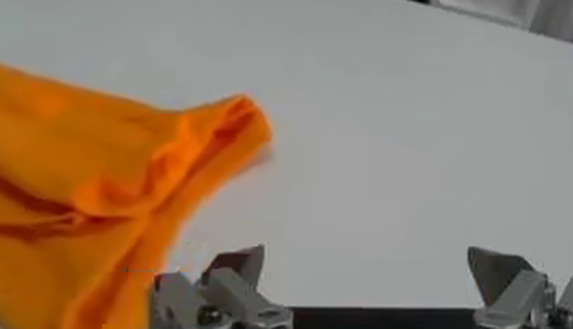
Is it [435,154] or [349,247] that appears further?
[435,154]

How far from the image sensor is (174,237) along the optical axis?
0.31 metres

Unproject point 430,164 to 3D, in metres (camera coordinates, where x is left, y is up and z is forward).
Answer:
(-0.105, 0.000, 0.377)

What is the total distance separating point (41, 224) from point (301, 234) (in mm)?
144

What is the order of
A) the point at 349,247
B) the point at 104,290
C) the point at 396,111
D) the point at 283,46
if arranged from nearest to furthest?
1. the point at 104,290
2. the point at 349,247
3. the point at 396,111
4. the point at 283,46

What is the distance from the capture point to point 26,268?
0.29 metres

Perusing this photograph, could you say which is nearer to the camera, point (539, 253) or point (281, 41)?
point (539, 253)

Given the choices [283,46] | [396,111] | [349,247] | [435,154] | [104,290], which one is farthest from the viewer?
[283,46]

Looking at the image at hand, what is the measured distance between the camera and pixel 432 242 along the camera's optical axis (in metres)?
0.32

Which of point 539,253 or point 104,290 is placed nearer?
point 104,290

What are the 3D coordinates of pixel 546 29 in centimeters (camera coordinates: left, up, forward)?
(-85.9, 44.4, 165.4)

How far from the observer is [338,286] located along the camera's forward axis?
294 mm

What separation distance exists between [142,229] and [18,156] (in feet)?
0.30

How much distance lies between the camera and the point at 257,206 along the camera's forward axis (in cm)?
33.6

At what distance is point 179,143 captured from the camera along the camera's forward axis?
35.5 centimetres

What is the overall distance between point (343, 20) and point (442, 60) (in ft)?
0.39

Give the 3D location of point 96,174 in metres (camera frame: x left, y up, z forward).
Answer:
(0.111, -0.005, 0.327)

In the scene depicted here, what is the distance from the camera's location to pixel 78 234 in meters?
0.31

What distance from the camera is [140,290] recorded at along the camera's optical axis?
281 millimetres

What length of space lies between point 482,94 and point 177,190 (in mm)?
279

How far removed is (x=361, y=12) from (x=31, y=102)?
340 mm

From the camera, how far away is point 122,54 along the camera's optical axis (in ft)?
1.53

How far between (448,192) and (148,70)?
261mm
